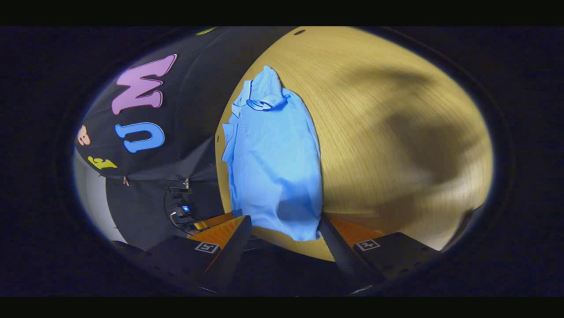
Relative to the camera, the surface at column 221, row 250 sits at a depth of 0.07 m.
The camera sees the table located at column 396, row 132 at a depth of 0.09 m.
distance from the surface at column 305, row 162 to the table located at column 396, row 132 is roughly 0.12 m
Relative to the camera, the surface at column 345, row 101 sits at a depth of 0.14 m.
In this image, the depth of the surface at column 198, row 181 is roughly 0.94 m.
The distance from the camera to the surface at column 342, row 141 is 0.14 m.
